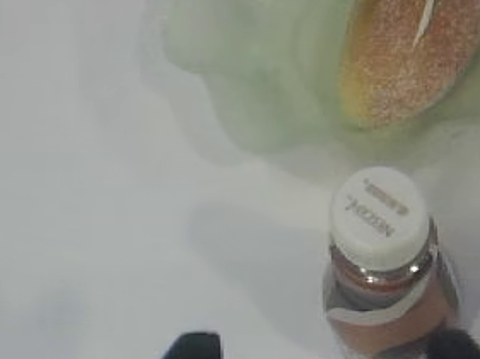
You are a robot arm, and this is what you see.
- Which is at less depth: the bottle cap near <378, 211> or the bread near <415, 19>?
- The bottle cap
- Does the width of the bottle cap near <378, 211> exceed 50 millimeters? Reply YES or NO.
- NO
